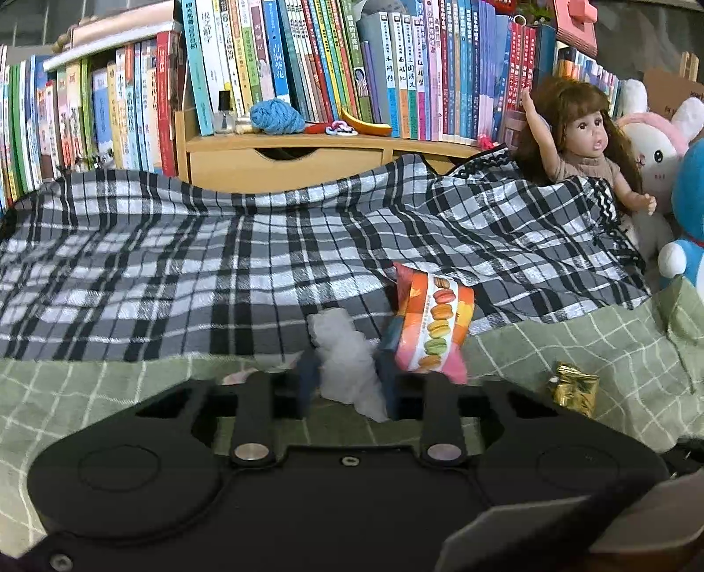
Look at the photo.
Question: I'm trying to figure out if the point at column 227, row 188 or the point at column 227, row 519 is closer to the camera. Which?
Answer: the point at column 227, row 519

Question: Judging by depth only, is the point at column 268, row 274 nearer to the viewer than the point at column 471, row 64? Reply YES or NO.
Answer: YES

Question: I need to know which is nearer the camera, the point at column 298, row 111 or the point at column 188, row 201.
Answer: the point at column 188, row 201

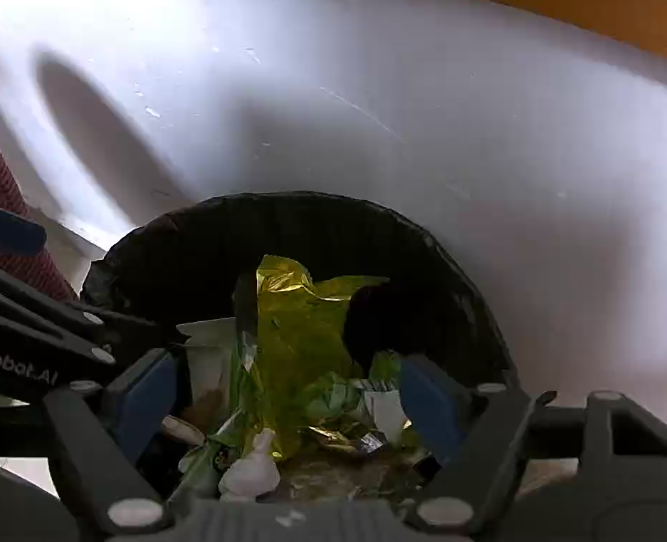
Question: I'm trying to figure out if the point at column 61, row 50 or the point at column 42, row 327 is closer to the camera. Which?
Answer: the point at column 42, row 327

Question: Judging by depth only, is the point at column 653, row 95 nearer to the viewer than the point at column 103, row 478? Reply YES or NO.
Answer: NO

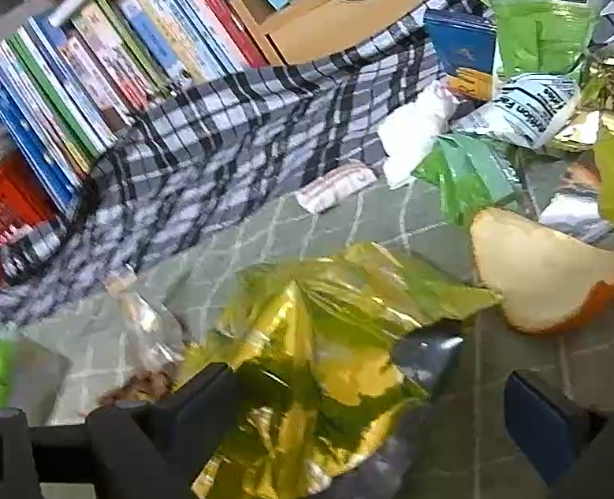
Question: I'm trying to figure out if the point at column 351, row 73 or the point at column 426, row 169 is closer to the camera. Which?
Answer: the point at column 426, row 169

Question: Judging by depth only, is the point at column 269, row 459 nearer to the viewer than the point at column 187, row 122? Reply YES or NO.
Answer: YES

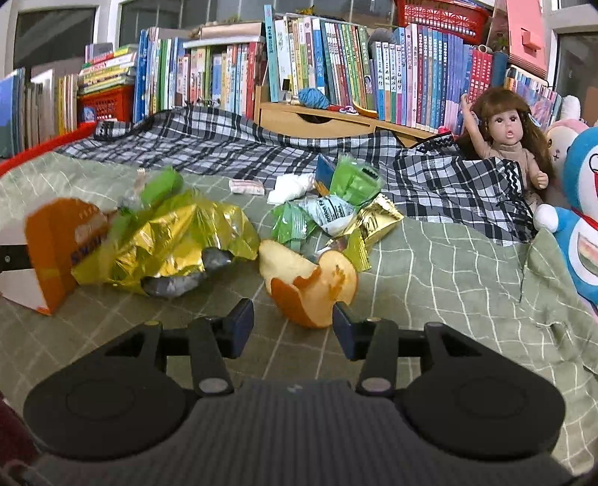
Question: I'm trying to figure out if the point at column 317, row 295 or the point at column 338, row 227 is closer to the camera. Which?
Answer: the point at column 317, row 295

Question: Judging by depth only, is the point at column 212, row 292 nearer to the viewer than the point at column 217, row 93? Reply YES or NO.
Answer: YES

